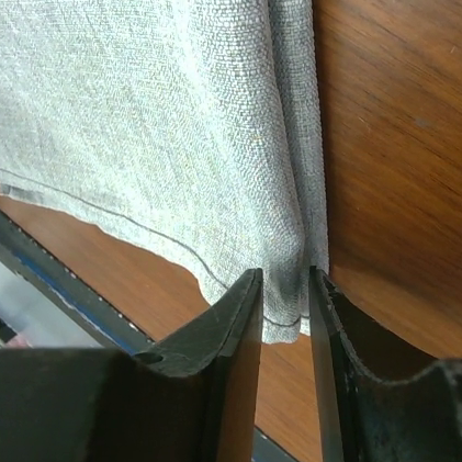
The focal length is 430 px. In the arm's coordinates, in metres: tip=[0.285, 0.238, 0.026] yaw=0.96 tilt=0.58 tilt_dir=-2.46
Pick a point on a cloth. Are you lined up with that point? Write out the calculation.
Cloth: pixel (132, 91)
Spot straight below the gripper: (285, 275)
Offset right in the picture ≈ -0.074 m
Offset up in the picture ≈ 0.045 m
Picture right, in the arm's axes = (cos(yaw), sin(yaw)) = (cos(0.96), sin(0.96)) = (0.574, 0.819)
Picture up, in the arm's axes = (-sin(yaw), cos(yaw)) = (-0.819, 0.574)
Move = offset right × picture right + offset up × picture up = -0.074 × (0.574, 0.819) + 0.045 × (-0.819, 0.574) = (-0.079, -0.035) m
New position = tip + move = (0.285, 0.238) + (-0.079, -0.035) = (0.206, 0.203) m
Length of the move = √((-0.079)² + (-0.035)²) = 0.086 m
Lined up (within 0.02 m)? 0.086 ≥ 0.02, so no
